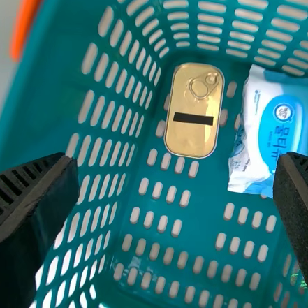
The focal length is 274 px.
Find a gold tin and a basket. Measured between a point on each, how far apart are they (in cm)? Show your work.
Gold tin: pixel (194, 109), depth ≈ 29.5 cm
Basket: pixel (42, 91), depth ≈ 15.3 cm
Gap in the image plane ≈ 8.5 cm
Depth gap = 29.5 - 15.3 = 14.2 cm
Total distance = sqrt(gap in the image plane^2 + depth gap^2) = sqrt(8.5^2 + 14.2^2) = 16.5 cm
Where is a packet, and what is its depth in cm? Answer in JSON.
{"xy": [275, 130], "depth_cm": 28.5}
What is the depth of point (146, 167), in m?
0.34
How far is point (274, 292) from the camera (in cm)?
31.0
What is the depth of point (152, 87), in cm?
31.2
